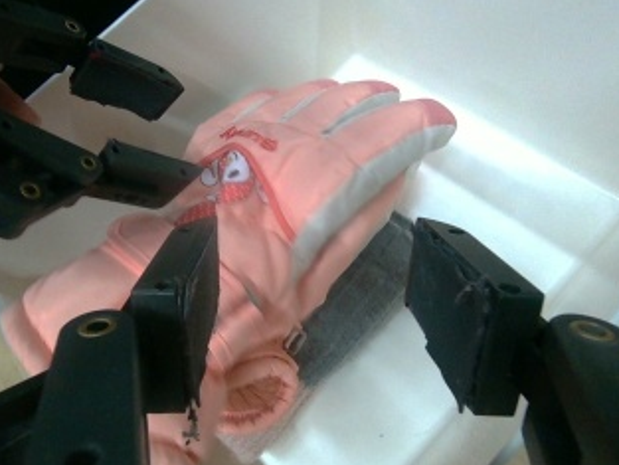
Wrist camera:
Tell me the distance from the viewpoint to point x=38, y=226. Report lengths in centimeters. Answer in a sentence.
Relative to the camera, point x=38, y=226 sits at a depth of 21.4 cm.
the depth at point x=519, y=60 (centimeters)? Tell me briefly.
The range from the camera to point x=519, y=60 is 23.5 cm.
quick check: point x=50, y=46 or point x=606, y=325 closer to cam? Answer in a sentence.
Between point x=50, y=46 and point x=606, y=325, the one more in the foreground is point x=606, y=325.
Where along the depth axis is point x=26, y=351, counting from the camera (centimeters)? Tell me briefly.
The picture puts point x=26, y=351 at a depth of 12.6 cm.
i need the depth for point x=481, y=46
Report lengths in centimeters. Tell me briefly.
From the lens, point x=481, y=46 is about 24.4 cm away.
